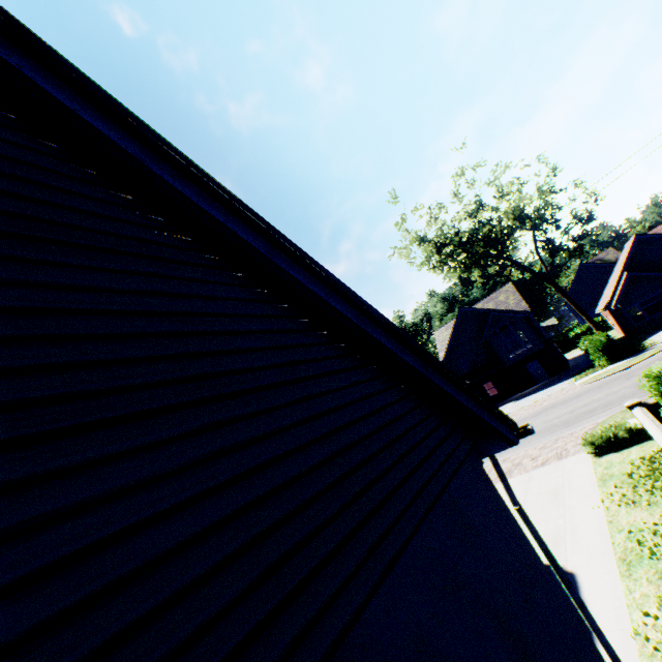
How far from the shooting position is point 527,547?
3.85 meters

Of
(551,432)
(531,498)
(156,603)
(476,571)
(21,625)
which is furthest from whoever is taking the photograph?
(551,432)

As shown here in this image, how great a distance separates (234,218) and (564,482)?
42.2 ft

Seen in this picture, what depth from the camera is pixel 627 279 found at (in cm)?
2944

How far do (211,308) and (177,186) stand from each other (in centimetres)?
87

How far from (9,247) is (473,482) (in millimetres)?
4480

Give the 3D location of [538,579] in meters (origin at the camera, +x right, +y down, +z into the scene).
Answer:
(2.25, 2.70, 3.60)

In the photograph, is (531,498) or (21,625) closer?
(21,625)

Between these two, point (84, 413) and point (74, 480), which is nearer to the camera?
point (74, 480)

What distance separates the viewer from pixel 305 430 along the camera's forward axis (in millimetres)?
2410

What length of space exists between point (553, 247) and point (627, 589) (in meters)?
26.7

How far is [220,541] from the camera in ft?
5.22

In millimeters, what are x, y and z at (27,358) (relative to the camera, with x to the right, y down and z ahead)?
(-1343, 121, 1464)

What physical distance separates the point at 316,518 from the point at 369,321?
1857 mm

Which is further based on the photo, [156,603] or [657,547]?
[657,547]

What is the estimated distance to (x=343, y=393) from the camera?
9.91ft

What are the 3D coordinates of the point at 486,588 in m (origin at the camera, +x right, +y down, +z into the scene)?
(1.35, 2.22, 2.86)

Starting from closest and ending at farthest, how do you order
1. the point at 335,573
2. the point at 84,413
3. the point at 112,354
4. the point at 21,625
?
the point at 21,625
the point at 84,413
the point at 112,354
the point at 335,573

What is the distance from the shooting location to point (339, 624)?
177cm

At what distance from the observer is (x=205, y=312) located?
2.38 meters

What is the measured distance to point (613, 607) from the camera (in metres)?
5.48

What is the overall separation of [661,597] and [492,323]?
33.7m

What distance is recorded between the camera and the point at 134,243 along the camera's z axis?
7.49ft
